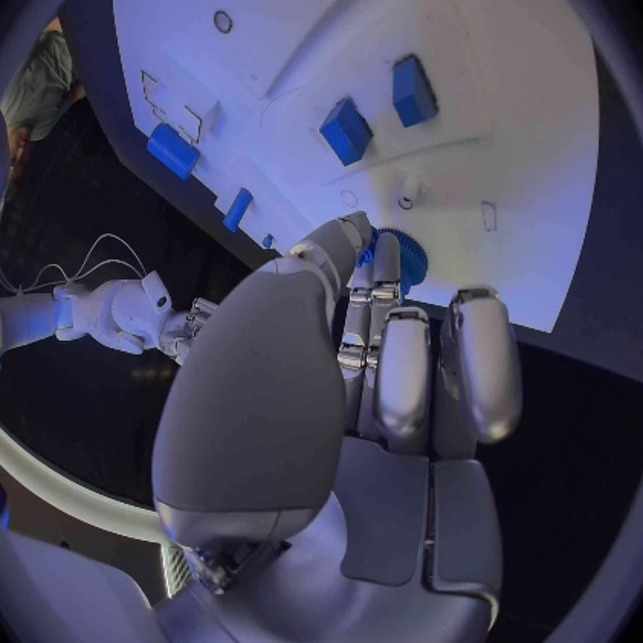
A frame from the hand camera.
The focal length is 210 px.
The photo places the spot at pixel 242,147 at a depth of 16 cm.
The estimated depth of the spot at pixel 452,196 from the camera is 10 cm.
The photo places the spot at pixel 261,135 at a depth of 13 cm.
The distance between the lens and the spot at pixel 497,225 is 9 cm.
